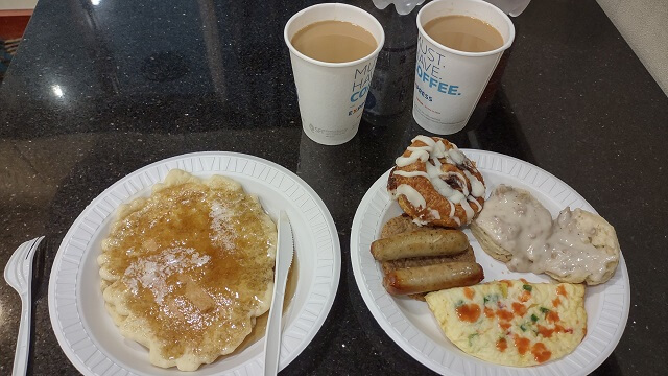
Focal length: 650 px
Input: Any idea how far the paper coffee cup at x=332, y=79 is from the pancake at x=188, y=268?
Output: 18.9 cm
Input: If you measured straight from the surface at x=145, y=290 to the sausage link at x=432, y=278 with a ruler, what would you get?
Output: 22.1 cm
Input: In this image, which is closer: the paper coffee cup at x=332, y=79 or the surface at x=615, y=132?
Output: The paper coffee cup at x=332, y=79
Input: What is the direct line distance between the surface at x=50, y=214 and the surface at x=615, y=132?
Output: 53.8 cm
